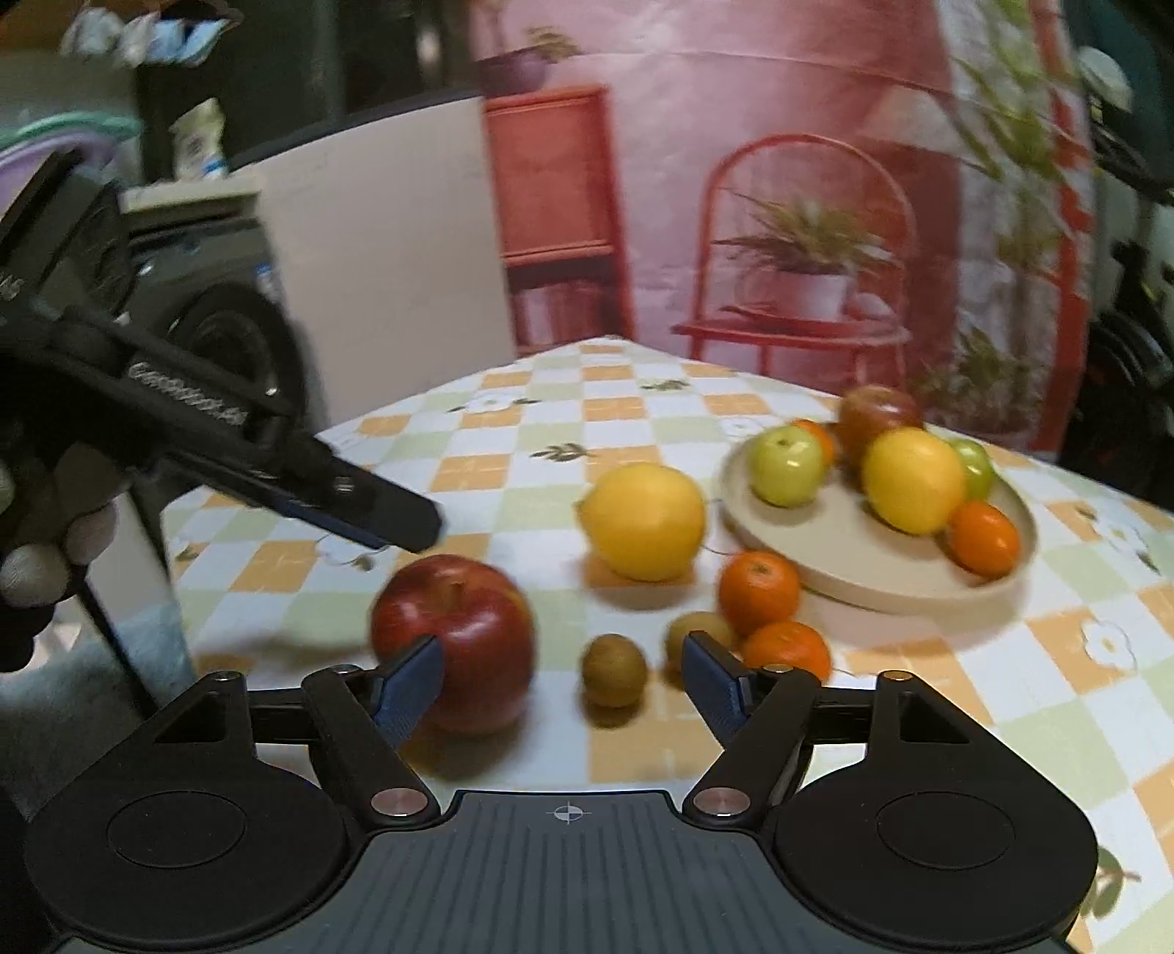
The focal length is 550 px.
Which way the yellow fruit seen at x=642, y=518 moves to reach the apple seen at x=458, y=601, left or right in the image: left.
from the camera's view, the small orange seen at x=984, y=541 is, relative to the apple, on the right.
